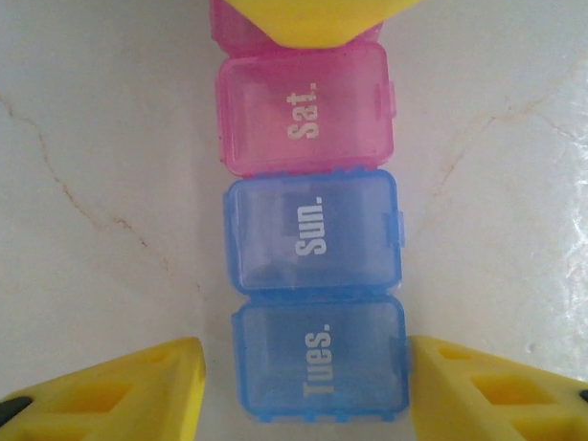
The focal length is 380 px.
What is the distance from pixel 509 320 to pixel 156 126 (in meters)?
0.115

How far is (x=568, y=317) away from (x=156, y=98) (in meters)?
0.131

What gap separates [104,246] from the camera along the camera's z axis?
11.7 centimetres

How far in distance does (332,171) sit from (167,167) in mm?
55

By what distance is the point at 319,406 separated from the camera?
9.1 cm

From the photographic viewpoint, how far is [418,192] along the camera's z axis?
0.103m

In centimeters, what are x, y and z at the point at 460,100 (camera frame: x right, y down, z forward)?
(4.5, -3.2, 10.1)

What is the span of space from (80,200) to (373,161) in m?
0.090

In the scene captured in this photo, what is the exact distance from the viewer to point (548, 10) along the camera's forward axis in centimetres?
9.7

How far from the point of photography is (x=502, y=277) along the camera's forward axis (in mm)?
101

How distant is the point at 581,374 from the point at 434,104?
0.082 m

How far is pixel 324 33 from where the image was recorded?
0.069 meters

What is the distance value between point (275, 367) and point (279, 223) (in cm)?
3.5

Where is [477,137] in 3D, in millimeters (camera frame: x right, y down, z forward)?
(50, -23, 100)

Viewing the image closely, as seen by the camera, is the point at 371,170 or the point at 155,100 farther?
the point at 155,100

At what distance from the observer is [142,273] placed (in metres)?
0.115

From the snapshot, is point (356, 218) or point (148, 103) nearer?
point (356, 218)

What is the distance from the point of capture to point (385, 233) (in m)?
0.083

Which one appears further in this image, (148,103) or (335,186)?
(148,103)

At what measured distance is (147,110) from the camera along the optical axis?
11.4 centimetres

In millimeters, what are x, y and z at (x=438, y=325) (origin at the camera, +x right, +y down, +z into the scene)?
(40, 29, 103)
